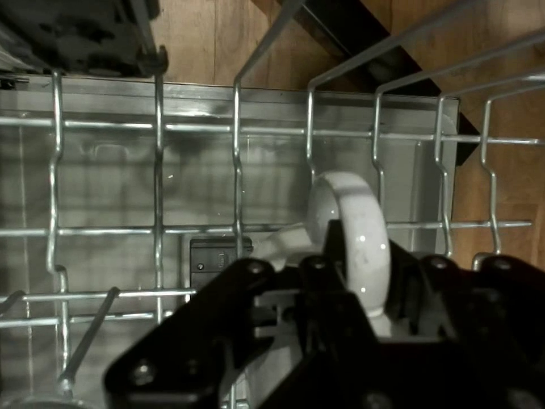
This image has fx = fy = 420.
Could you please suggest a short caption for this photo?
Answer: Gripper at a mug in a dishwasher rack
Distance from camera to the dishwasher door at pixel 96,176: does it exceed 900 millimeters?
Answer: no
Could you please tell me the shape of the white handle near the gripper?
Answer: A curved loop
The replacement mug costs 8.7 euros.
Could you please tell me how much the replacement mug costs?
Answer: 8.7 euros
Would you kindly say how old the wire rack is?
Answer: I can't tell from the photo.
